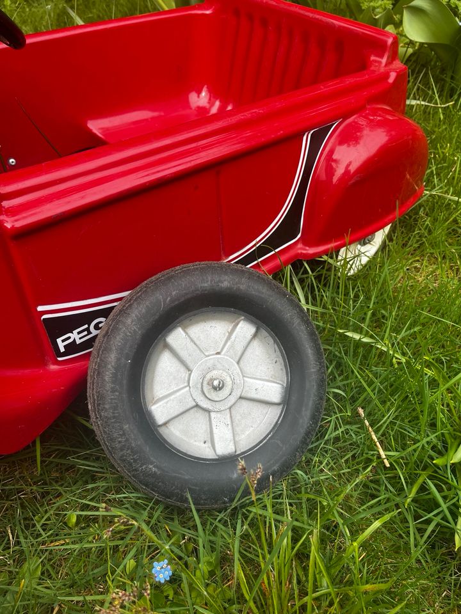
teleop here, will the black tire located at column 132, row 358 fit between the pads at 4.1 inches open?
no

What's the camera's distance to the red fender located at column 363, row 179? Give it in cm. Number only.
85.8

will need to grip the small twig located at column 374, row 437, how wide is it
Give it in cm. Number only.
0.4

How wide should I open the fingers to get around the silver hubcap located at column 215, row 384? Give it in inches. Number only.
4.9

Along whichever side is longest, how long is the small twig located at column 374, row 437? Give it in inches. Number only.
2.2

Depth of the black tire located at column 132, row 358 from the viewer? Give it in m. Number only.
0.736

